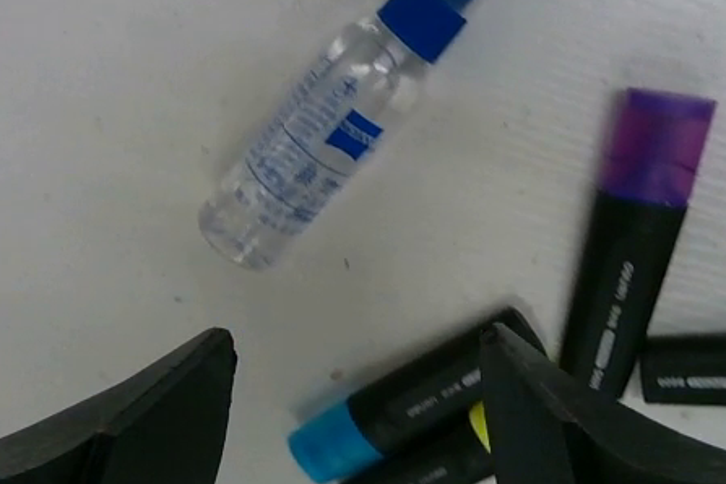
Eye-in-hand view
Given the gripper's current pointing direction, how far ahead of the fingertips is the purple pen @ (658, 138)? [m] Digits only.

0.064

Could you work out how far sideways the hand needs to shift to line up with the purple pen? [m] Digits only. Use signs: + is right.

+0.087

